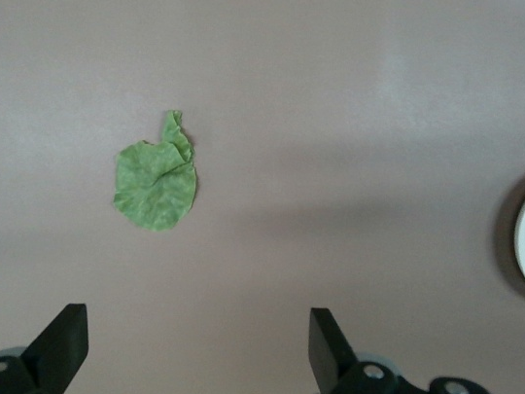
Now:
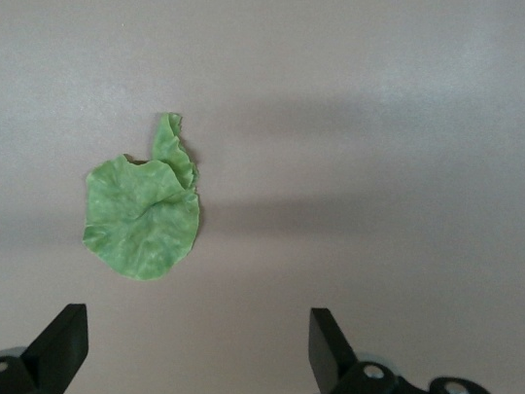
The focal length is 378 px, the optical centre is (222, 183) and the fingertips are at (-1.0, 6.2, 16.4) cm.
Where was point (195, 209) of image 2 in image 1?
[193, 177]
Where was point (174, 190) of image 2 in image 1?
[178, 162]
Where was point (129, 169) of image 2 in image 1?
[146, 149]
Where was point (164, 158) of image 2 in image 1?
[170, 140]
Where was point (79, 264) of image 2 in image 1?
[110, 221]
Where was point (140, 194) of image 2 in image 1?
[154, 166]
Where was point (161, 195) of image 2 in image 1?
[169, 167]
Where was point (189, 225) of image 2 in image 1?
[188, 188]
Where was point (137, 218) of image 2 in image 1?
[152, 185]
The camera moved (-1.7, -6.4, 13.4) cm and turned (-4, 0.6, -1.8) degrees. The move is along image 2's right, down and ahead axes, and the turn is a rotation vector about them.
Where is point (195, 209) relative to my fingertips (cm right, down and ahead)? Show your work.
Same point in image 1: (193, 177)
Lens distortion: small
Corrected for the turn = (193, 177) rotated by (4, -0.6, 1.8) degrees = (190, 150)
Parallax in y = 150 − 209 = -59 px
Pixels from centre = 150 − 183 = -33 px
Depth = (focal length × move down − pixels from centre × move ahead) ÷ parallax = (378 × (-6.4) − (-33) × 13.4) ÷ (-59) = (-2419.2 − (-442.2)) ÷ (-59) = -1977 ÷ (-59) = 33.5 cm
Right of the camera = (x − centre x) × depth ÷ focal length = (195 − 222) × 33.5 ÷ 378 = -2.4 cm
Down from the camera = (y − centre y) × depth ÷ focal length = (209 − 183) × 33.5 ÷ 378 = 2.3 cm
From the fingertips = (right, down, depth) − fingertips = (-2.4, 2.3, 33.5) − (-1.0, 6.2, 16.4) = (-1.4, -3.9, 17.1) cm
Between the fingers? no
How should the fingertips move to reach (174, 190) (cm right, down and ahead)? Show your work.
Same point in image 1: (178, 162)
Lens distortion: small
Corrected for the turn = (178, 162) rotated by (4, -0.6, 1.8) degrees = (175, 134)
Parallax in y = 134 − 190 = -56 px
Pixels from centre = 134 − 183 = -49 px
Depth = (focal length × move down − pixels from centre × move ahead) ÷ parallax = (378 × (-6.4) − (-49) × 13.4) ÷ (-56) = (-2419.2 − (-656.6)) ÷ (-56) = -1762.6 ÷ (-56) = 31.5 cm
Right of the camera = (x − centre x) × depth ÷ focal length = (174 − 222) × 31.5 ÷ 378 = -4.0 cm
Down from the camera = (y − centre y) × depth ÷ focal length = (190 − 183) × 31.5 ÷ 378 = 0.6 cm
From the fingertips = (right, down, depth) − fingertips = (-4.0, 0.6, 31.5) − (-1.0, 6.2, 16.4) = (-3.0, -5.6, 15.1) cm
Between the fingers? no
